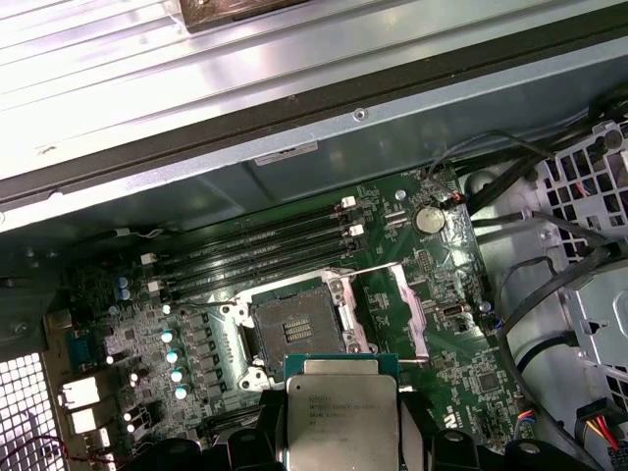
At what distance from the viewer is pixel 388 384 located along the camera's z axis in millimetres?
140

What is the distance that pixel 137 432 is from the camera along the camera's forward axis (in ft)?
0.912

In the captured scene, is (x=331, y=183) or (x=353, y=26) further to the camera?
(x=353, y=26)

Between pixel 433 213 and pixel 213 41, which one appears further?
pixel 213 41

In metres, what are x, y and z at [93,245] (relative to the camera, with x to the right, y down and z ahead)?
(-0.144, 0.003, 0.252)

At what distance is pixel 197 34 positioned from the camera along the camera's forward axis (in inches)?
12.46

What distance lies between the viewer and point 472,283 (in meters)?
0.281

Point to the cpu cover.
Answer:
(410, 307)

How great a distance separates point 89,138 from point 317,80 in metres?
0.191

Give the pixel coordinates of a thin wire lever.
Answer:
[369, 270]

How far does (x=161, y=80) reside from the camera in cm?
31.5

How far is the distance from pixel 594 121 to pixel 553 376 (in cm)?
18.1

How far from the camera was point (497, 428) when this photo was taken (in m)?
0.274

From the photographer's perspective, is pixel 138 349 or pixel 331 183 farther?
pixel 138 349

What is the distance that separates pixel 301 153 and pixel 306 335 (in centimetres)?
14.9

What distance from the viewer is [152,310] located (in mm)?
287

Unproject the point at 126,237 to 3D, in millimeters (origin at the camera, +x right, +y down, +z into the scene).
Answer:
(-127, -2, 260)

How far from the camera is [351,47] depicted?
0.311 meters

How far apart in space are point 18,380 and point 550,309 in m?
0.363
